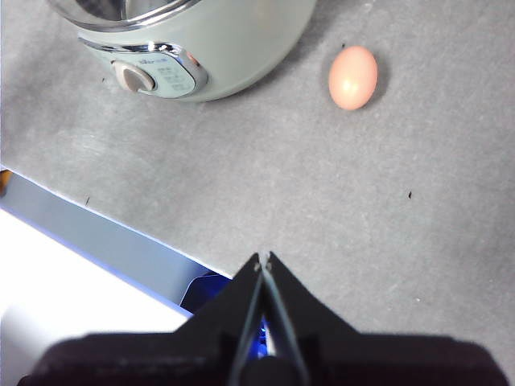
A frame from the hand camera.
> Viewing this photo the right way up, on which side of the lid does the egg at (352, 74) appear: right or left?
right
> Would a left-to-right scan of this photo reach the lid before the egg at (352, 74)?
yes
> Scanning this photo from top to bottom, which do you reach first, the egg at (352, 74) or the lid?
the lid
